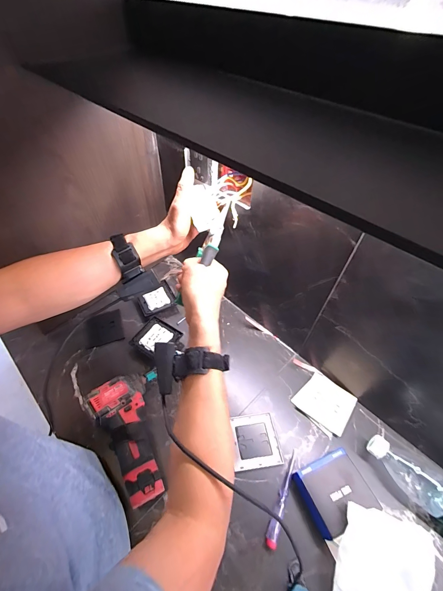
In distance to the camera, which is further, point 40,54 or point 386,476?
point 386,476

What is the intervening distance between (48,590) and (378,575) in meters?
0.419

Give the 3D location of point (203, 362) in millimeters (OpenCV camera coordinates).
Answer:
(-26, 87, 359)

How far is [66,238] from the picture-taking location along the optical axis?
0.509m

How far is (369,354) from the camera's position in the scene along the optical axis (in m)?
0.473

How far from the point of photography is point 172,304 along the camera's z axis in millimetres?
674

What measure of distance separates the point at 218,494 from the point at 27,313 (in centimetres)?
32.7

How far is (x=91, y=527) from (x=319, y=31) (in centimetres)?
59.7

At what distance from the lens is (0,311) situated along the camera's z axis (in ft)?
1.110

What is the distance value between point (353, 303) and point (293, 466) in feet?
0.951

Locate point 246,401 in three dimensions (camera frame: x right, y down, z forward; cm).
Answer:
(4.5, 20.8, 55.6)

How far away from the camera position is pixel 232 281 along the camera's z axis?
25.03 inches

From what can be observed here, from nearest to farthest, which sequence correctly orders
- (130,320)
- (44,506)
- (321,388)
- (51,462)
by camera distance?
(44,506) < (51,462) < (321,388) < (130,320)

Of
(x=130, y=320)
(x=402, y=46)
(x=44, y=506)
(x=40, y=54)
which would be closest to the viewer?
(x=402, y=46)

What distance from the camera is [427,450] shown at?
49.8 cm

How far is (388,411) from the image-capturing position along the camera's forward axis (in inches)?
20.36

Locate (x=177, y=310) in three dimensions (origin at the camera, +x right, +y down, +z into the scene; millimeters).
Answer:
(-110, 38, 673)

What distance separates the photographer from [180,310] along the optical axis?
0.674 metres

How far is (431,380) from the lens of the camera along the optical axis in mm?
424

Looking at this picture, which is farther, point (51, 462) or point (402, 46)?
point (51, 462)

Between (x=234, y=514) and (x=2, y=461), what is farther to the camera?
(x=234, y=514)

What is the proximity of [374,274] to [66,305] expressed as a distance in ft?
1.416

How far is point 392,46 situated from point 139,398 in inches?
21.70
